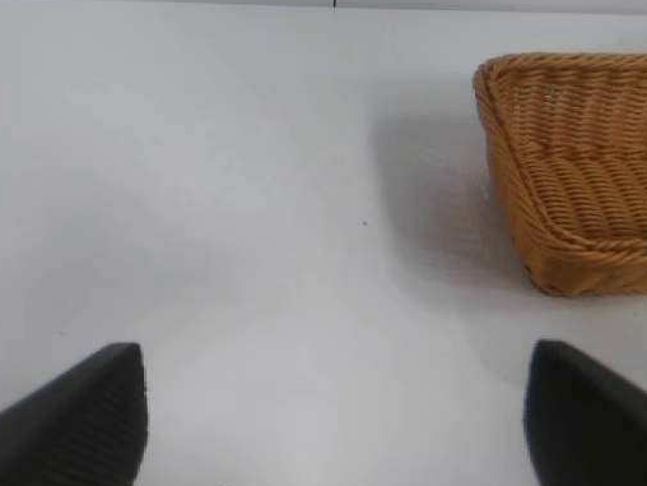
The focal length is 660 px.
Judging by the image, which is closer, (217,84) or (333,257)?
(333,257)

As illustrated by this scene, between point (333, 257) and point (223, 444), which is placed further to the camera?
point (333, 257)

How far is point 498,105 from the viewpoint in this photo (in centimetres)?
45.2

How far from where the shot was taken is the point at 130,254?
18.22 inches

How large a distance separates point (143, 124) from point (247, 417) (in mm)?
281

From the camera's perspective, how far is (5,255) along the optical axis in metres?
0.458

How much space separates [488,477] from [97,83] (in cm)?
45.1

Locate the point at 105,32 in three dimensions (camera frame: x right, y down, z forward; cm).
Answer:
(-20.6, -19.9, 63.5)

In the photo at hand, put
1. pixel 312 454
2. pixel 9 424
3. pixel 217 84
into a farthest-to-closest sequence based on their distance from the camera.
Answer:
pixel 217 84 > pixel 312 454 > pixel 9 424

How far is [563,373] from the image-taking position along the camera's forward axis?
106 mm

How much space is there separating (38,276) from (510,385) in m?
0.315

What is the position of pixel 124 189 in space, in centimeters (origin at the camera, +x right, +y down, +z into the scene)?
(-15.0, -4.0, 50.3)

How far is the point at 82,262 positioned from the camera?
0.457m

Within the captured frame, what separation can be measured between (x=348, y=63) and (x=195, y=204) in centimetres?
22.3

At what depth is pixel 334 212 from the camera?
0.496 meters

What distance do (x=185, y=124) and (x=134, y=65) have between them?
96 millimetres

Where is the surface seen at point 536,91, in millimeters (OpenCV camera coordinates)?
(162, -115, 498)

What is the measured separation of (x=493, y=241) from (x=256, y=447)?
0.750ft

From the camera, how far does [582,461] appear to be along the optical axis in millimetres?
100

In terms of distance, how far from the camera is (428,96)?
0.594 m

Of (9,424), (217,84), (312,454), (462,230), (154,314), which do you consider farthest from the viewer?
(217,84)

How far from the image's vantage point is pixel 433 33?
2.162 feet

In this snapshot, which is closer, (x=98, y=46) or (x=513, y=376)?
(x=513, y=376)
